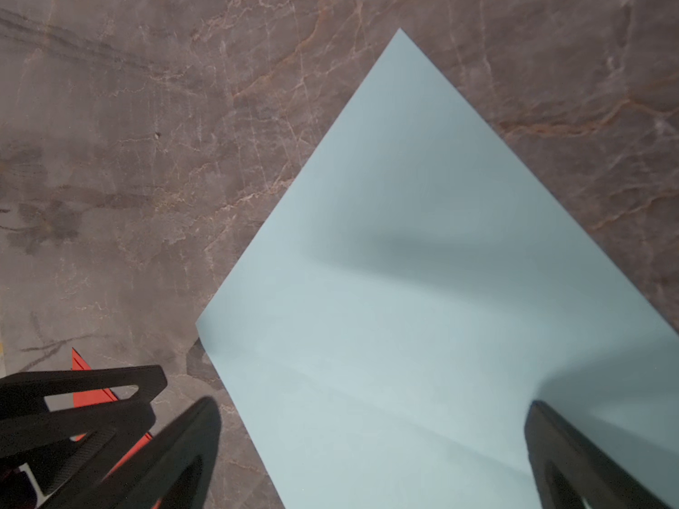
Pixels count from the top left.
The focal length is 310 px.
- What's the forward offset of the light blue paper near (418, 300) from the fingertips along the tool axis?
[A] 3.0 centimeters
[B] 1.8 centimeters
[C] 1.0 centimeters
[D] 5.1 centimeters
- A
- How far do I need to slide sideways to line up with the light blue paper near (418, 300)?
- Right 1.8 centimeters.
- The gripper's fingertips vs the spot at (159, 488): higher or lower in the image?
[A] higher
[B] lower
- A
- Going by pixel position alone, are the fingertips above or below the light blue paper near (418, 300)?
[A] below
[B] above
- A
